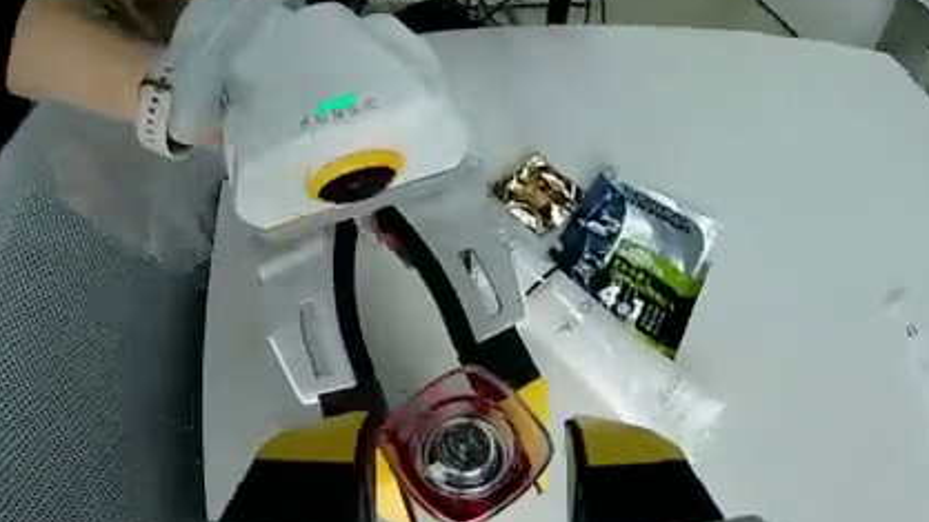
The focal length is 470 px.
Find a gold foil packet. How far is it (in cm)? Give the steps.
Location: (538, 194)
Endpoints: (515, 171), (566, 221)
Span in the image = √((566 - 515)² + (221 - 171)²) = 71 px
Physical span ≈ 5.9 cm
Distance = focal length · physical span / span in the image = 470 · 5.9 / 71 = 39.1 cm
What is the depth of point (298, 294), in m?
0.158
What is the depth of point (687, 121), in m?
0.440
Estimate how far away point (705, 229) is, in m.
0.353
